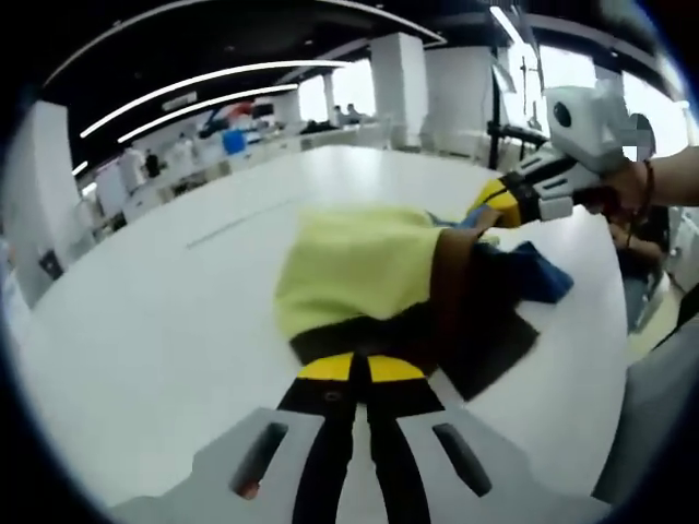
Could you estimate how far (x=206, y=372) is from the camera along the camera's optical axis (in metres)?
0.14

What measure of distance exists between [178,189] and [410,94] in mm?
4504

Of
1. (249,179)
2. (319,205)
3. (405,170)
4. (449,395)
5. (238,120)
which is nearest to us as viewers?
(449,395)

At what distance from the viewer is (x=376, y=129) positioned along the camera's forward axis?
229.8 centimetres

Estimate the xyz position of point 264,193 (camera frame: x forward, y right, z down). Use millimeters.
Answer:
(502, -219, -149)

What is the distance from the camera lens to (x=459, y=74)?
3.19 m

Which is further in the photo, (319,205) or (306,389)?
(319,205)

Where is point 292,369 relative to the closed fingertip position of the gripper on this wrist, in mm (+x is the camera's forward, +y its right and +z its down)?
(24, -45, 30)

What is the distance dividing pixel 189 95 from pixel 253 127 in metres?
2.10

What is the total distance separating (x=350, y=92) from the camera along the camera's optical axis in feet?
14.81

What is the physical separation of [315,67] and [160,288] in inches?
262.49

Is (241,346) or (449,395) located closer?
(449,395)

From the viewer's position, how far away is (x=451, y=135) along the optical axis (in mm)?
4029

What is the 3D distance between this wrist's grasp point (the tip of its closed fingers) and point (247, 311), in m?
0.13

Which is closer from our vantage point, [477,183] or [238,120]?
[477,183]

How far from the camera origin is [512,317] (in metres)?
0.16

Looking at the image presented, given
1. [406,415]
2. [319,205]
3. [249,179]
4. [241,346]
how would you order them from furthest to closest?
[249,179]
[319,205]
[241,346]
[406,415]

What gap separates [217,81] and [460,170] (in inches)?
238.25

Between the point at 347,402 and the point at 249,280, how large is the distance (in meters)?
0.21

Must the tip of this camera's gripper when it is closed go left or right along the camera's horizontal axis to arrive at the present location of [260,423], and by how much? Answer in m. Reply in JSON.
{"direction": "left", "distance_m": 0.027}

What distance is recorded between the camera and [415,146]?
319.8cm

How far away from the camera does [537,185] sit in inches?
5.85

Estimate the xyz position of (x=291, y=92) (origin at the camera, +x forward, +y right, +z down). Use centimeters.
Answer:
(529.3, -194.1, -477.3)

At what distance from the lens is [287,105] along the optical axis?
541.2 cm

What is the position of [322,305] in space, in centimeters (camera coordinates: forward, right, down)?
(15.3, -2.4, 3.2)

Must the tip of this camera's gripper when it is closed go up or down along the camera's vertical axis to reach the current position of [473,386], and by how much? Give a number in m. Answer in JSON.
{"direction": "down", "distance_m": 0.035}

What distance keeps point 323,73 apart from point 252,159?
4795 mm
